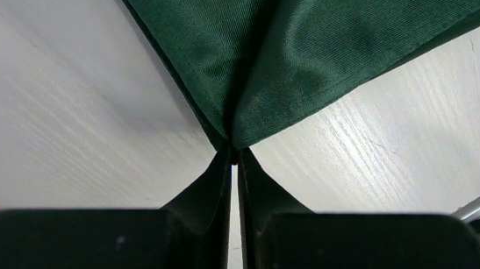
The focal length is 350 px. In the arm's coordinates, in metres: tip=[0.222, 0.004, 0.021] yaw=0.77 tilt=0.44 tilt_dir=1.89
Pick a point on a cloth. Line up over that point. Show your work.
Cloth: at (272, 3)
Where the gripper would land: (227, 135)
Gap right in the image ≈ 0.018 m
Gap up in the image ≈ 0.060 m
Image right, in the arm's axes = (cos(yaw), sin(yaw)) = (cos(0.77), sin(0.77)) = (0.718, 0.696)
Image up, in the arm's axes = (-sin(yaw), cos(yaw)) = (-0.696, 0.718)
Move = gap right · image right + gap up · image up = 0.018 · (0.718, 0.696) + 0.060 · (-0.696, 0.718) = (-0.029, 0.056) m
Target = tip + move = (0.222, 0.004) + (-0.029, 0.056) = (0.193, 0.060) m
Length of the move = √((-0.029)² + 0.056²) = 0.063 m
Lined up to begin with (within 0.02 m)? 0.063 ≥ 0.02, so no
